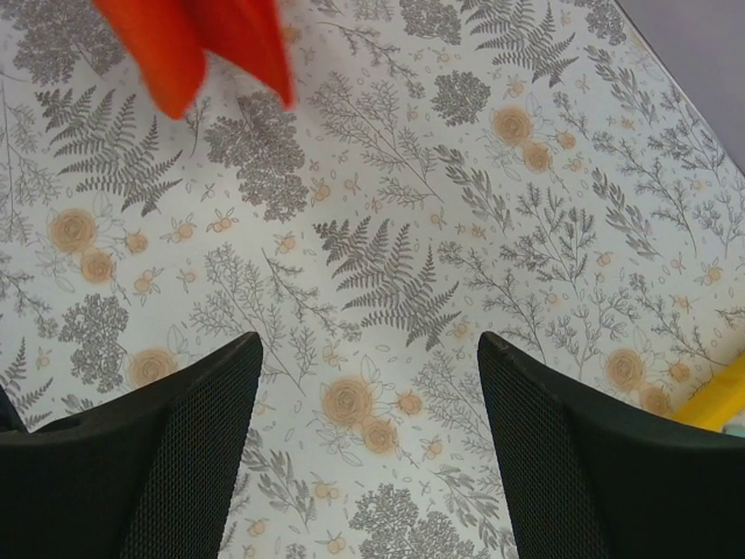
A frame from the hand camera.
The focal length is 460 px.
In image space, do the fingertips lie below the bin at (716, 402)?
no
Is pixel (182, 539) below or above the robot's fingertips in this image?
below
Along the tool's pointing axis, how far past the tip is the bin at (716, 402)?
3.6 inches
